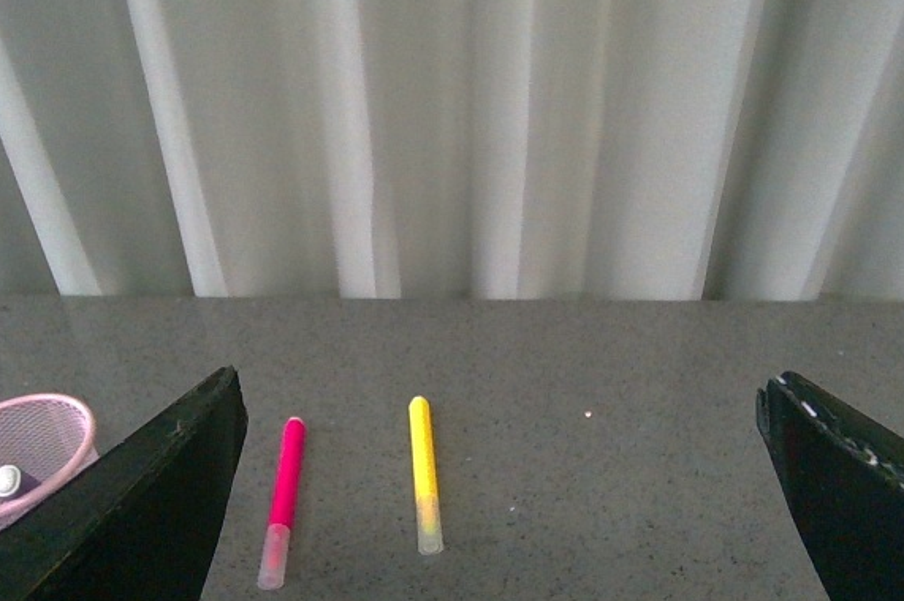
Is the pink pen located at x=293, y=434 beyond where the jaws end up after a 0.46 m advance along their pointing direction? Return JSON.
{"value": false}
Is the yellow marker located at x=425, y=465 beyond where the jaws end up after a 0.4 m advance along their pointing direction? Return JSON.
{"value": false}
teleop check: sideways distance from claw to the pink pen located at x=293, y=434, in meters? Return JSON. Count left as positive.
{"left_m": 0.118}
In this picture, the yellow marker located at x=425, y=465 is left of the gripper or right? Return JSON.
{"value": "left"}
